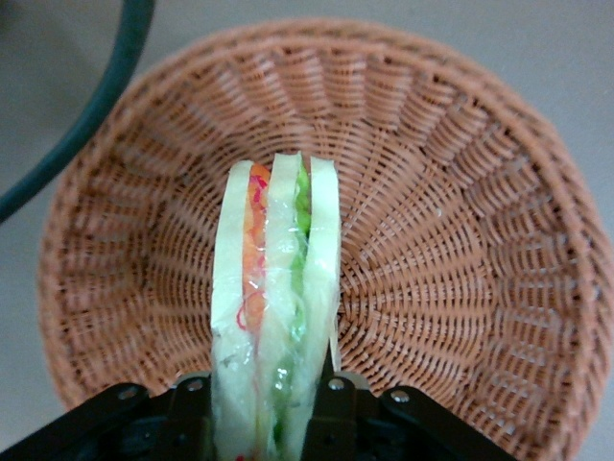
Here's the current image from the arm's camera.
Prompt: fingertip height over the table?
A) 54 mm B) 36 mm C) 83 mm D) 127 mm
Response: C) 83 mm

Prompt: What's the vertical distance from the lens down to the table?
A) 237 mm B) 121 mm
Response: A) 237 mm

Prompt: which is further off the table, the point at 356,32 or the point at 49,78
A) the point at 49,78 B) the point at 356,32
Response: B) the point at 356,32

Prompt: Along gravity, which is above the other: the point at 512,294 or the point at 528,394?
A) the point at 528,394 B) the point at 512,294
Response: A) the point at 528,394

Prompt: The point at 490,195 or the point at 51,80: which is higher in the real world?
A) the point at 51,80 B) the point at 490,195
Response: B) the point at 490,195

